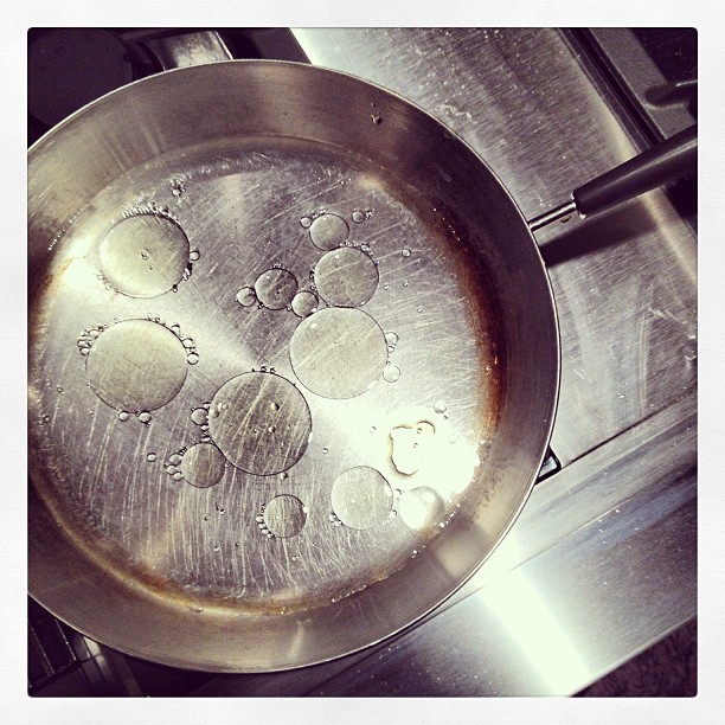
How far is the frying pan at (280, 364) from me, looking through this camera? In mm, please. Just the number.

426

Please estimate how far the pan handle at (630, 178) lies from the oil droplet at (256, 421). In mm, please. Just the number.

221

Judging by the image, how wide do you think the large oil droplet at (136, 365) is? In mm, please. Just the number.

53

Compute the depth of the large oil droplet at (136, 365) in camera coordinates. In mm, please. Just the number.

421

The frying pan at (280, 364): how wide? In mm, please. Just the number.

283

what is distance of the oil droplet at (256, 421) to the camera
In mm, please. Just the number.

421

